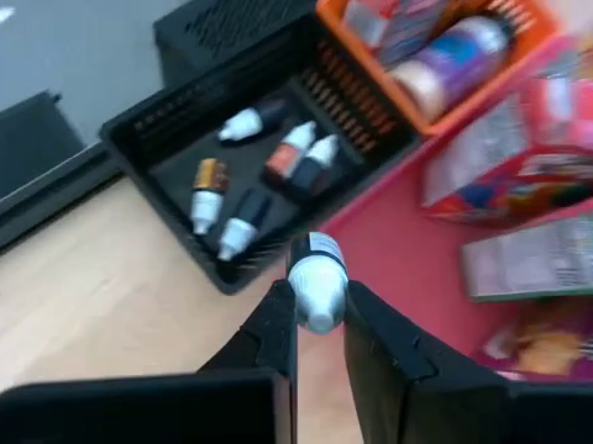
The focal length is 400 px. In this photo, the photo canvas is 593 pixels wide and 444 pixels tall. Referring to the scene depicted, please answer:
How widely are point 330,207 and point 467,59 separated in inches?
6.12

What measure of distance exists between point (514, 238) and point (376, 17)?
158mm

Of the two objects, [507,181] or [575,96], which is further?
[507,181]

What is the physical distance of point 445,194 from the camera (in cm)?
26.0

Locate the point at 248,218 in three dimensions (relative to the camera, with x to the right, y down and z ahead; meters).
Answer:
(-0.030, -0.002, 0.248)

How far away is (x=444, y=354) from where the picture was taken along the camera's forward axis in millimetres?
66

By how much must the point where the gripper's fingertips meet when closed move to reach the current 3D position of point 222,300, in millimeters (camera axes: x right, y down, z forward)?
(-53, 29, 140)

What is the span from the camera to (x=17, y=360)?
8.48 inches

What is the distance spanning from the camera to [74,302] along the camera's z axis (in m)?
0.229

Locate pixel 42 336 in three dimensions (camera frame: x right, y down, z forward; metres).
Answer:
(-0.145, 0.065, 0.221)

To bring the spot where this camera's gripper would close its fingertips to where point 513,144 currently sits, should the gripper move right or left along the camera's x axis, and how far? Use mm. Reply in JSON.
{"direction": "right", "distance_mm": 102}

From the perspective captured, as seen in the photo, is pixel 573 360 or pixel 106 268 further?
pixel 106 268

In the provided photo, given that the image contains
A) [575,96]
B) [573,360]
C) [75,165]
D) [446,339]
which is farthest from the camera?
[446,339]

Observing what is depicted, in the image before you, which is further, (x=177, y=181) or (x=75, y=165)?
(x=177, y=181)

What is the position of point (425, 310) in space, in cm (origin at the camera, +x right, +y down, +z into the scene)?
(8.9, 6.1, 27.8)

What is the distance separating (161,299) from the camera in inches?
9.48

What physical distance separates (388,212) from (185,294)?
150 millimetres

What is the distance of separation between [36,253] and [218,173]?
11.8cm

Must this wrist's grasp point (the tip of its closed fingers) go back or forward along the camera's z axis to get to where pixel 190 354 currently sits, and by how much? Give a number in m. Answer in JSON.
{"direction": "forward", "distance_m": 0.128}

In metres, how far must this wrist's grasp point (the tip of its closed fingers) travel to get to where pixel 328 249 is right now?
0.015

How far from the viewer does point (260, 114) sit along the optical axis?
0.873 ft

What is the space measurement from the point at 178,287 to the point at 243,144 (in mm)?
104

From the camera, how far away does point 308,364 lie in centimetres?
25.3

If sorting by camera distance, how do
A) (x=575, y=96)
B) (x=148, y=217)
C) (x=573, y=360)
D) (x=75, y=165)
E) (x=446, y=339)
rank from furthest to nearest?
(x=446, y=339)
(x=148, y=217)
(x=75, y=165)
(x=573, y=360)
(x=575, y=96)

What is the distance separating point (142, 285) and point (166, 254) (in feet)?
0.076

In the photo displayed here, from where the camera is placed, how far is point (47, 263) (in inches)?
9.08

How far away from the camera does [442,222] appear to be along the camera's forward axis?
0.972 ft
